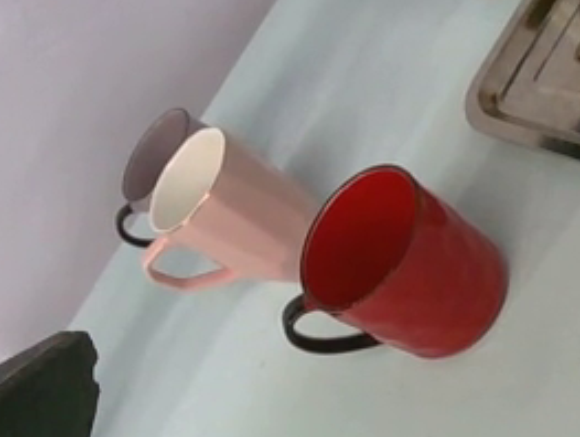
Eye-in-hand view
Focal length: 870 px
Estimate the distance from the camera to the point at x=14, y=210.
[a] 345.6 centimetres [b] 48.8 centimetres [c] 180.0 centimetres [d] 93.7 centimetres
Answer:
d
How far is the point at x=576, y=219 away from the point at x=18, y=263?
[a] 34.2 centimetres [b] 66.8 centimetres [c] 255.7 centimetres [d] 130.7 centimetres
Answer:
b
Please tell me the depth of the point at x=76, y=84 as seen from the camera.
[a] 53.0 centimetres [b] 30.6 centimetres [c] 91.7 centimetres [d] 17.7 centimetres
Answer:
c
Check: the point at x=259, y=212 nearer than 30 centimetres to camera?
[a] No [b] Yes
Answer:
a
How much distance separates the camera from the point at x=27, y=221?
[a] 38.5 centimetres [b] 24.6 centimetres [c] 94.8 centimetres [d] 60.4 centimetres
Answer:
c
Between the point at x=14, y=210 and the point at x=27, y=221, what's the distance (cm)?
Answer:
1.9 centimetres
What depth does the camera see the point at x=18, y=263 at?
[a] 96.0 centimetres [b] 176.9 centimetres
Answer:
a
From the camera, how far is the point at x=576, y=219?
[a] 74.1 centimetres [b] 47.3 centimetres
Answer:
b
